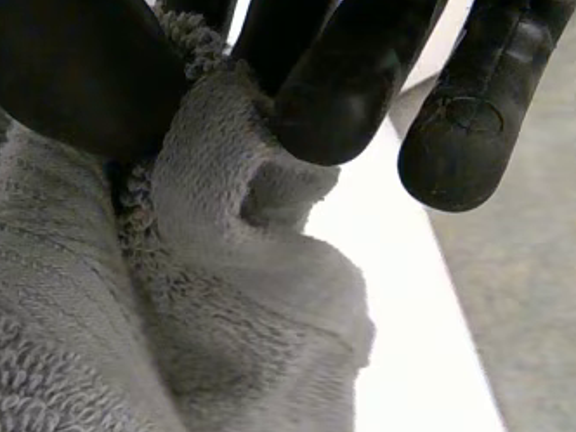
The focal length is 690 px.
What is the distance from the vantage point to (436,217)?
2.523 feet

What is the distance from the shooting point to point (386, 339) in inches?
17.67

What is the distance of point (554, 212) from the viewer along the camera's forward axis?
0.702 metres

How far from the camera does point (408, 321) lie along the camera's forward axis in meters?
0.517

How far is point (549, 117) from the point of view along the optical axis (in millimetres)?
751

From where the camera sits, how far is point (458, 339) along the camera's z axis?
0.639 meters

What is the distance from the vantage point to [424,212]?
30.43 inches

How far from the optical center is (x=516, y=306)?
68.1cm

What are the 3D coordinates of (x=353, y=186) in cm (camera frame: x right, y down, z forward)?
(5.1, -2.4, 54.9)

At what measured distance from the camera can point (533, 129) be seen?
0.755 m
